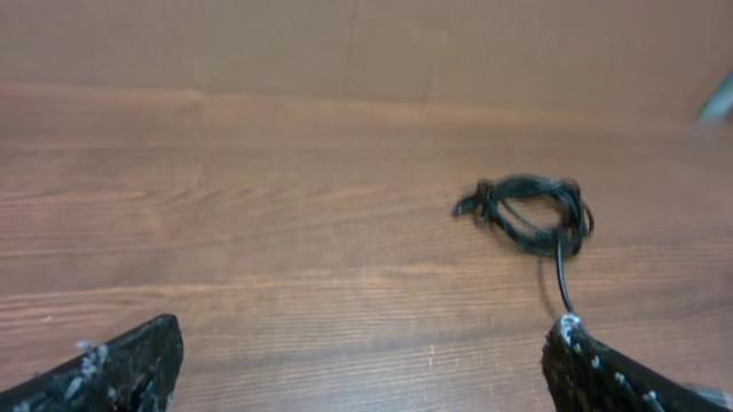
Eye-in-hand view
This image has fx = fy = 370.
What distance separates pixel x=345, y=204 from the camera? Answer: 0.402m.
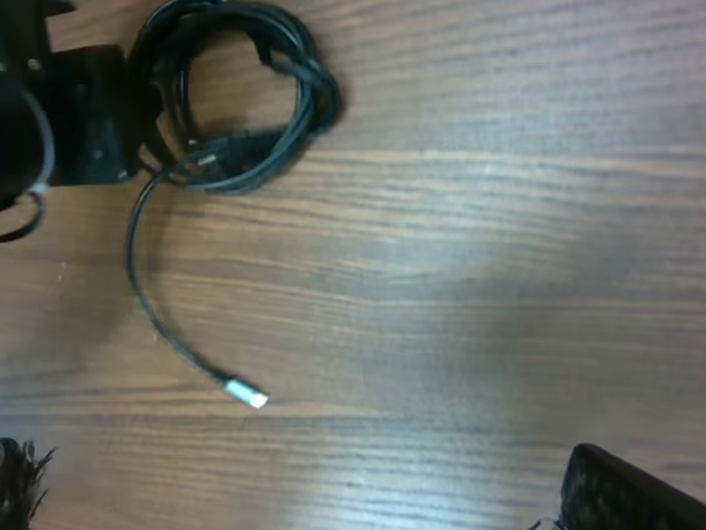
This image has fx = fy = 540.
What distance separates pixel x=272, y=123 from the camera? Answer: 0.347m.
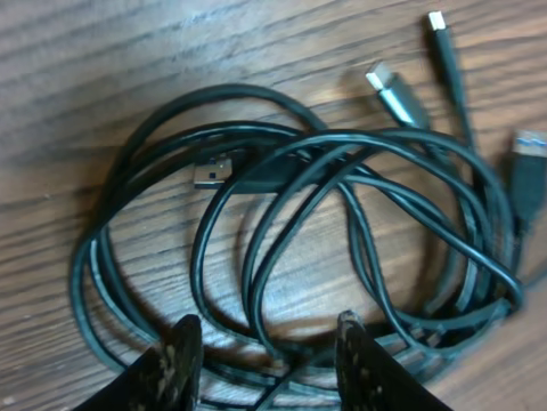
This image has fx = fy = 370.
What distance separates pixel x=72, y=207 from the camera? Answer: 0.128m.
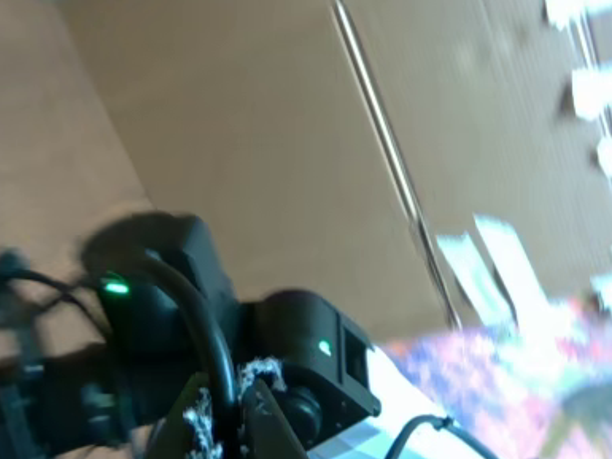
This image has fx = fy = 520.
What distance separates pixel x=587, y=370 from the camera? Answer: 1.009m.
